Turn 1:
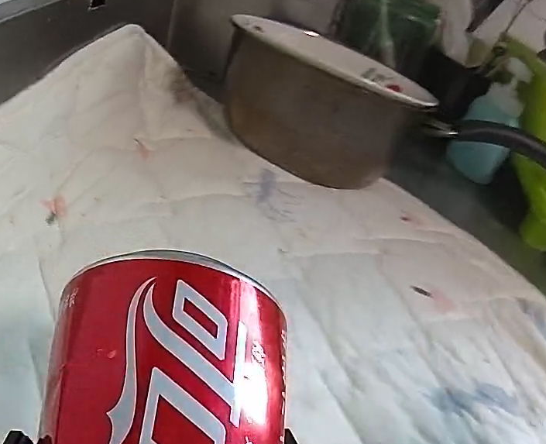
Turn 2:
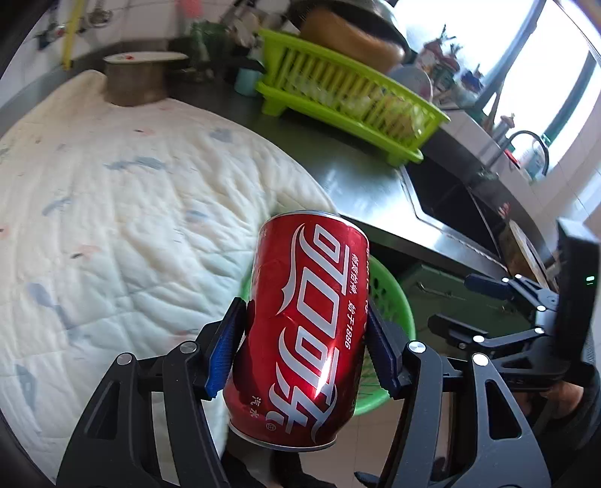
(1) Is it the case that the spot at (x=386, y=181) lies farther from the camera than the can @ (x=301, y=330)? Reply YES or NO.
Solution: YES
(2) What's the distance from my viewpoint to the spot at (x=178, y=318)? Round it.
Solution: ~0.16m
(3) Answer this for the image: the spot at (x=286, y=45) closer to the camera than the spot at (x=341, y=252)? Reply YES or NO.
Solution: NO
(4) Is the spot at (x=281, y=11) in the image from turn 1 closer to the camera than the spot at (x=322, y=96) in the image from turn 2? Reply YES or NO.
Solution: NO
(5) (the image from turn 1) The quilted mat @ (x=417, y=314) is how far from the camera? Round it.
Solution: ~0.31m
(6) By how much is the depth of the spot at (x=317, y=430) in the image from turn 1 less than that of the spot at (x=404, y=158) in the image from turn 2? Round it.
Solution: 0.25m
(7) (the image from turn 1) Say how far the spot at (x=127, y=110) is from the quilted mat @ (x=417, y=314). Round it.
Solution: ~0.27m
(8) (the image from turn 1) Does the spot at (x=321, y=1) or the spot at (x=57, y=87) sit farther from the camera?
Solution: the spot at (x=321, y=1)
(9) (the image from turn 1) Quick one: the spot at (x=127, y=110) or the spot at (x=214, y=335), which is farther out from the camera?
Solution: the spot at (x=127, y=110)
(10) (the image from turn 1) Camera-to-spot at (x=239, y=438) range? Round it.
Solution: ~0.09m
